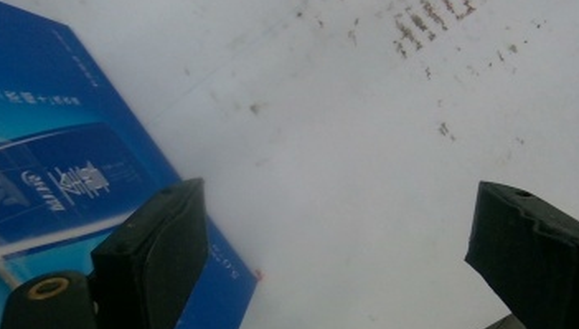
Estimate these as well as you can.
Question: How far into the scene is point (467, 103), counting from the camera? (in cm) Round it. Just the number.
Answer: 27

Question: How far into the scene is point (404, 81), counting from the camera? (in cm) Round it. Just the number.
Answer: 27

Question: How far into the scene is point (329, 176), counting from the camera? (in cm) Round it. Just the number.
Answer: 28

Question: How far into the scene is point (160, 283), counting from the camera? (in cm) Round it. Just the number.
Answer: 7

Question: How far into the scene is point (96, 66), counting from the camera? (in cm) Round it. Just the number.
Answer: 27

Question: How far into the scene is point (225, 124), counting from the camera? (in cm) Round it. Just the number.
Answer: 28

